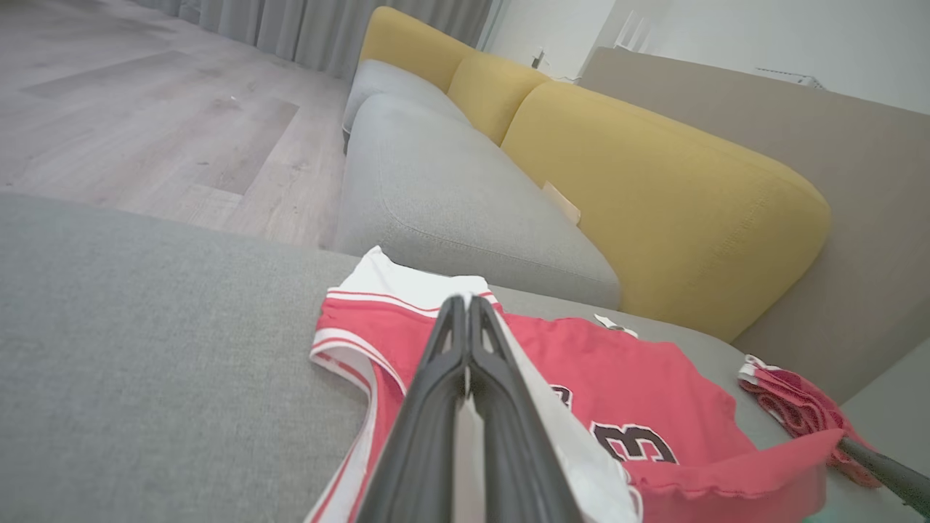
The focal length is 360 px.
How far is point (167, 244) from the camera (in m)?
0.266
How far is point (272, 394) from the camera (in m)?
0.196
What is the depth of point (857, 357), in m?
0.659
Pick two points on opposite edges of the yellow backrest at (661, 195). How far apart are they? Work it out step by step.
True span ≈ 42.9 cm
Edges: (623, 295), (688, 126)
Span in pixels = √((688 − 623)² + (295 − 126)²) = 181 px
